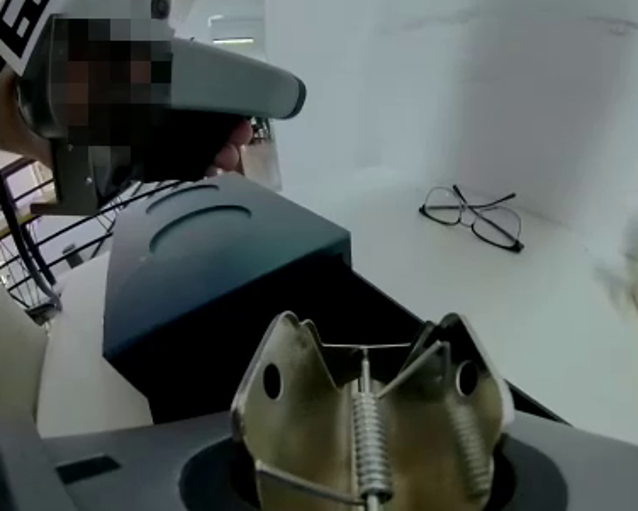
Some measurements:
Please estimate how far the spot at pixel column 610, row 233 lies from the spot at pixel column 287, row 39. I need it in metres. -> 0.937
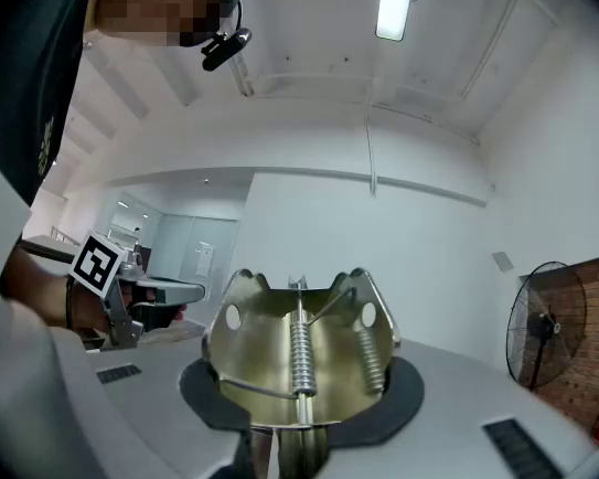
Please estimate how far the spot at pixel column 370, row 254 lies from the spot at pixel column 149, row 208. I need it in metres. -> 4.863
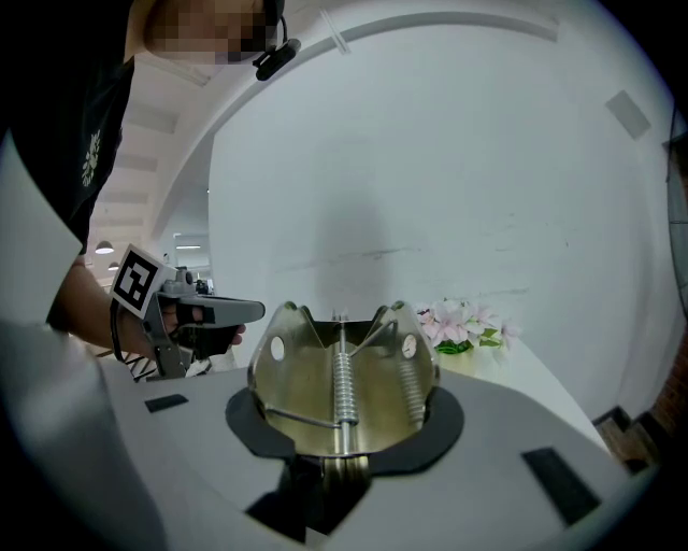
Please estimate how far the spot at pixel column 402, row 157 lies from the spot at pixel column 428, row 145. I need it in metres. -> 0.083
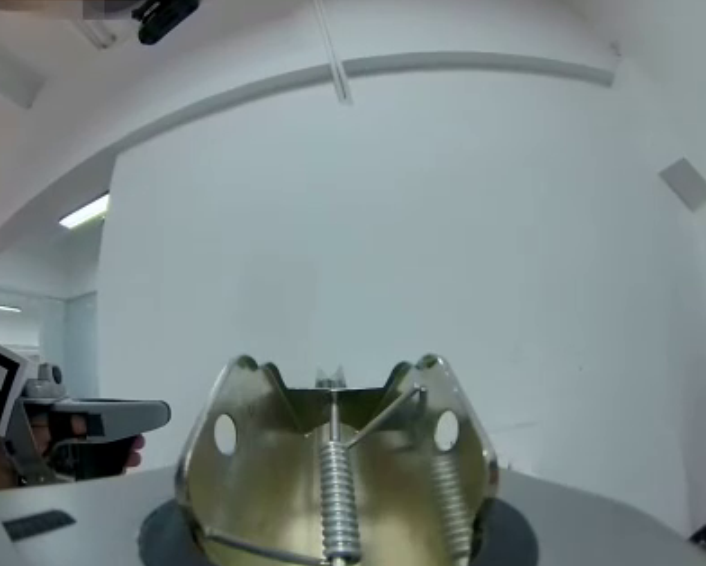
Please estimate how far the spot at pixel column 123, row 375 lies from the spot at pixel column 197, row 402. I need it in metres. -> 0.327
